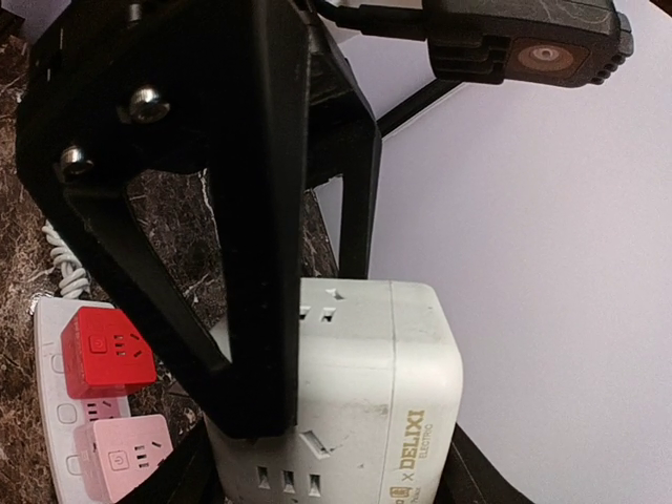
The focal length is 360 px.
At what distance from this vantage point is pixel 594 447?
392mm

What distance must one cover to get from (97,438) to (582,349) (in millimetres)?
616

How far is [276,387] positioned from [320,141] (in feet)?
0.30

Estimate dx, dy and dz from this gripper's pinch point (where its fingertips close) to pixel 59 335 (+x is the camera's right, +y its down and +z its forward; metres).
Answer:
(-0.225, 0.017, 0.147)

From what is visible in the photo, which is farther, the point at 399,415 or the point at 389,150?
the point at 389,150

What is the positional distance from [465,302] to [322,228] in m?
0.34

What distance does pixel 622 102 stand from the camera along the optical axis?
0.47 metres

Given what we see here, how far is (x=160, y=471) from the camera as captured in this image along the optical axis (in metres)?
0.06

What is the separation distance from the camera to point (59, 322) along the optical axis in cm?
24.6

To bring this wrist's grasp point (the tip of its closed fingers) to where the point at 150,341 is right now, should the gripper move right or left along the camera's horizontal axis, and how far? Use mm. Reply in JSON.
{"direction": "left", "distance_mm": 34}

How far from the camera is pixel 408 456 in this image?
0.07 m

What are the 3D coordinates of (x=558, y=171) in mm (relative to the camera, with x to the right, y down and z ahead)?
(416, -146, 542)

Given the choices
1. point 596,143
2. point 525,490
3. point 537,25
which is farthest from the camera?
point 596,143

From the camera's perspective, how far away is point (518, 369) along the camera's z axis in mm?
511

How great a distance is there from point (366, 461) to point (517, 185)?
646mm

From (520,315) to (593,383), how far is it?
0.567 feet

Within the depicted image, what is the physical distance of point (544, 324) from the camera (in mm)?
504

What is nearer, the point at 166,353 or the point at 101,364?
the point at 166,353

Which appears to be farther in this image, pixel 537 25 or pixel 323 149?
pixel 323 149

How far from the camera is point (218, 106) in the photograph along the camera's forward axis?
44mm

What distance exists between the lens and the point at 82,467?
0.20 meters

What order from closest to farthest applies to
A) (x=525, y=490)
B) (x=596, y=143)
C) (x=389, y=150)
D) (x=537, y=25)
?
(x=537, y=25), (x=525, y=490), (x=596, y=143), (x=389, y=150)

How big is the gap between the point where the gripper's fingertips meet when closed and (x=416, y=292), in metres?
0.05

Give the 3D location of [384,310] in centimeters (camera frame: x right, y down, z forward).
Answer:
(1.4, 1.4, 8.5)

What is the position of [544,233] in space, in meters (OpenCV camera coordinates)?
(0.374, -0.033, 0.538)

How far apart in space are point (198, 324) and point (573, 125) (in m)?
0.72

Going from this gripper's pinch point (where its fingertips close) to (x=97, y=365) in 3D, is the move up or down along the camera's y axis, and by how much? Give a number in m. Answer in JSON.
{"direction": "down", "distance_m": 0.027}
